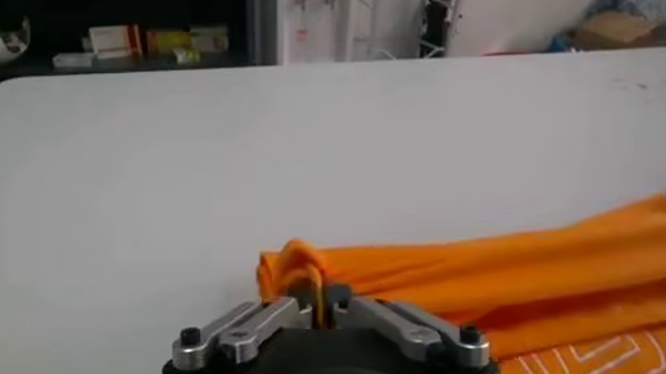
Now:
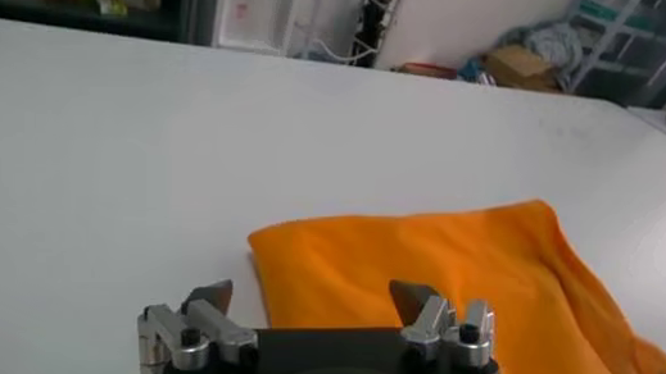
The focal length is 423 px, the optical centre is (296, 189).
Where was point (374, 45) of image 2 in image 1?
[441, 44]
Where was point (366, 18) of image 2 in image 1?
[429, 18]
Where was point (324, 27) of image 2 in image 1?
[385, 36]
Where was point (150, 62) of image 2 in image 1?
[199, 87]
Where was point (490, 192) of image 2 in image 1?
[544, 156]
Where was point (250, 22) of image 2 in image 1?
[311, 45]
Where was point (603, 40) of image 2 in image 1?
out of view
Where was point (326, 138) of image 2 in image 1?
[361, 127]
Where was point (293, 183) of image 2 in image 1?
[324, 170]
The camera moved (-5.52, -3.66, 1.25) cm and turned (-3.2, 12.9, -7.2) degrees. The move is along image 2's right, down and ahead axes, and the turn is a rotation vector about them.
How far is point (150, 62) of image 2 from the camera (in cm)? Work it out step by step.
In image 1: (199, 87)
Lens distortion: small
Without the rotation = (199, 87) rotated by (3.2, -12.9, 7.2) degrees = (106, 33)
Parallax in x = 106 - 150 = -44 px
Pixels from centre = 106 - 296 = -190 px
Depth = (focal length * move right - pixels from centre * move ahead) / parallax = (423 * (-5.52) - (-190) * 1.25) / (-44) = (-2334.96 - (-237.5)) / (-44) = -2097.46 / (-44) = 47.7 cm
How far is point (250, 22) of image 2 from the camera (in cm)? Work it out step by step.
In image 1: (311, 45)
Lens distortion: small
Without the rotation = (311, 45) rotated by (3.2, -12.9, 7.2) degrees = (235, 13)
Parallax in x = 235 - 250 = -15 px
Pixels from centre = 235 - 296 = -61 px
Depth = (focal length * move right - pixels from centre * move ahead) / parallax = (423 * (-5.52) - (-61) * 1.25) / (-15) = (-2334.96 - (-76.25)) / (-15) = -2258.71 / (-15) = 150.6 cm
